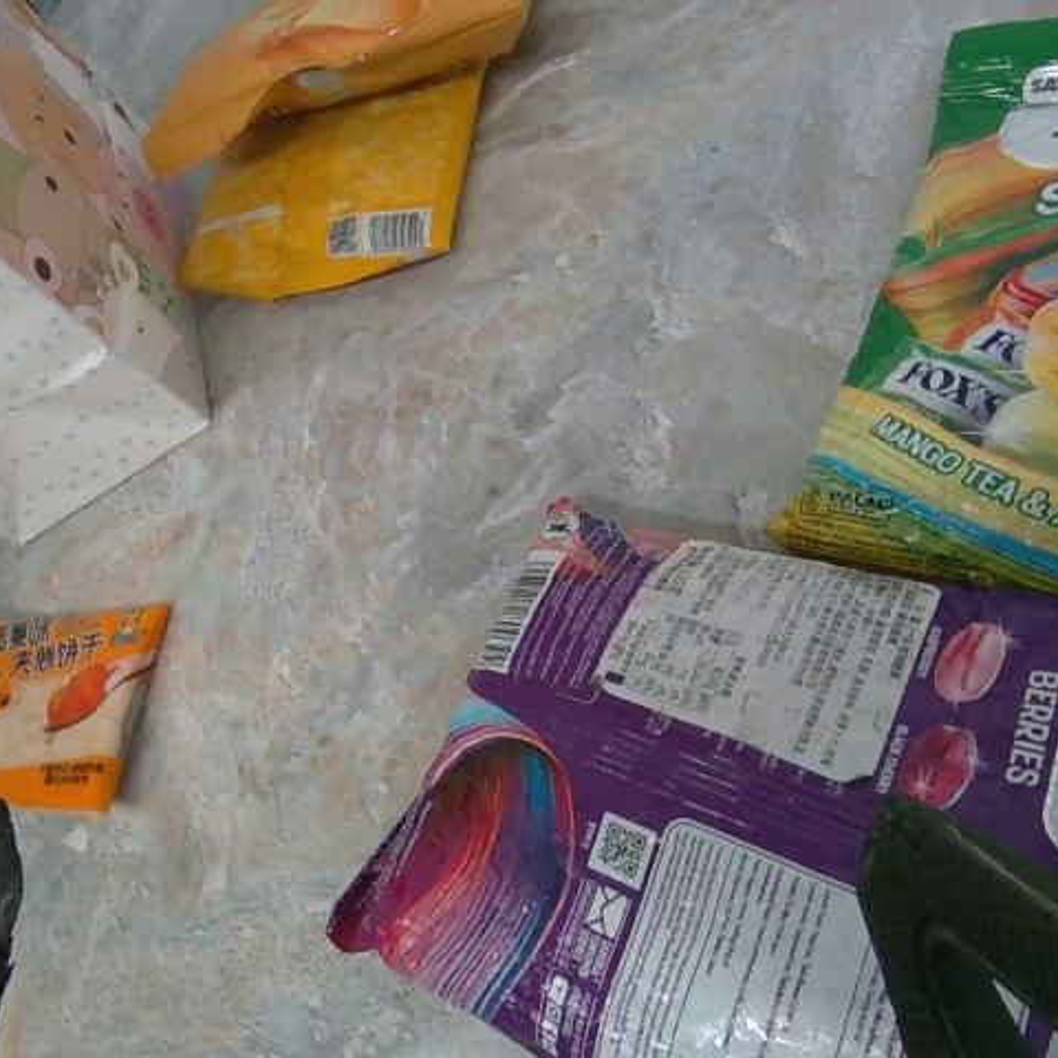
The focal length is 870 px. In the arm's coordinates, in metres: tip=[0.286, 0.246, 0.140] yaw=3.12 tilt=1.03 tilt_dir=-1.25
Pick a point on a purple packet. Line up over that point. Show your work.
Purple packet: pixel (746, 794)
Where the gripper would land: (671, 905)
Error right in the image ≈ 0.018 m
Error up in the image ≈ 0.019 m
Image right, in the arm's axes = (cos(yaw), sin(yaw)) = (cos(3.12), sin(3.12)) = (-1.000, 0.022)
Image up, in the arm's axes = (-sin(yaw), cos(yaw)) = (-0.022, -1.000)
Move = error right · image right + error up · image up = 0.018 · (-1.000, 0.022) + 0.019 · (-0.022, -1.000) = (-0.018, -0.019) m
Goal = tip + move = (0.286, 0.246) + (-0.018, -0.019) = (0.268, 0.227) m
Length of the move = √((-0.018)² + (-0.019)²) = 0.026 m
Lined up already (within 0.02 m)? 0.026 ≥ 0.02, so no
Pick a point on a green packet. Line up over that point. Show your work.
Green packet: pixel (988, 331)
Where the gripper would land: (671, 905)
Error right in the image ≈ 0.084 m
Error up in the image ≈ 0.114 m
Image right, in the arm's axes = (cos(yaw), sin(yaw)) = (cos(3.12), sin(3.12)) = (-1.000, 0.022)
Image up, in the arm's axes = (-sin(yaw), cos(yaw)) = (-0.022, -1.000)
Move = error right · image right + error up · image up = 0.084 · (-1.000, 0.022) + 0.114 · (-0.022, -1.000) = (-0.087, -0.112) m
Goal = tip + move = (0.286, 0.246) + (-0.087, -0.112) = (0.199, 0.134) m
Length of the move = √((-0.087)² + (-0.112)²) = 0.142 m
Lined up already (within 0.02 m)? 0.142 ≥ 0.02, so no
